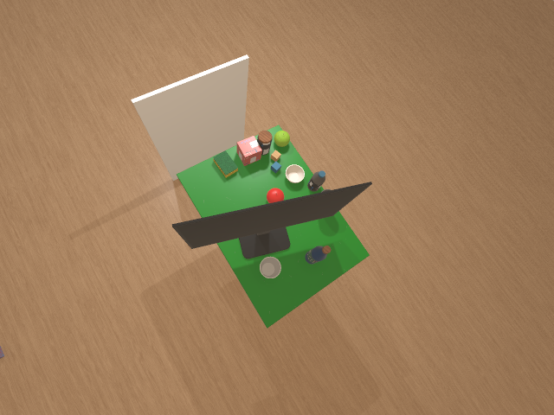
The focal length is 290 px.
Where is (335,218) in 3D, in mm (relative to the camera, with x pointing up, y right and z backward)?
(-52, 281, -1375)

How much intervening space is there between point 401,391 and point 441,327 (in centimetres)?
53.7

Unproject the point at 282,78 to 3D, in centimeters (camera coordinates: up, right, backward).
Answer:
(114.2, 5.0, -251.9)

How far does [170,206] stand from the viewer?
204.0 centimetres

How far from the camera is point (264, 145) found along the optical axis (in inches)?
52.13

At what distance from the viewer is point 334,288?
2.035 m

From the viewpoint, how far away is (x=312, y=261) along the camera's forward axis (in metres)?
1.231

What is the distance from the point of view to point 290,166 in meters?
1.382

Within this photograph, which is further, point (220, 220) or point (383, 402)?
point (383, 402)

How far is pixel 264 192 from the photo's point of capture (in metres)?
1.362

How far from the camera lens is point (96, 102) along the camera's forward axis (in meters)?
2.196

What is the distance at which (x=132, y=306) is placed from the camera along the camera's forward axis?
181.6 centimetres

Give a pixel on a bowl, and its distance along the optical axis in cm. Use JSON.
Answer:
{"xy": [294, 174], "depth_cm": 140.9}

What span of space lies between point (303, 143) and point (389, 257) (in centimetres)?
112.0

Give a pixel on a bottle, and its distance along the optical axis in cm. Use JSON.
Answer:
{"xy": [317, 181], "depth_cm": 129.6}

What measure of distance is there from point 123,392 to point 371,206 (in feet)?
6.807

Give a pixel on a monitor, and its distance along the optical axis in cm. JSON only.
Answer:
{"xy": [266, 221], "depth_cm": 101.5}

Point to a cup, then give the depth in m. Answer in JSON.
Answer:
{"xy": [270, 267], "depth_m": 1.257}

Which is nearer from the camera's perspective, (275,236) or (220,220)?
(220,220)

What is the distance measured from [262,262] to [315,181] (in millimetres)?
432

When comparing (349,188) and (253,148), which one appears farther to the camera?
(253,148)
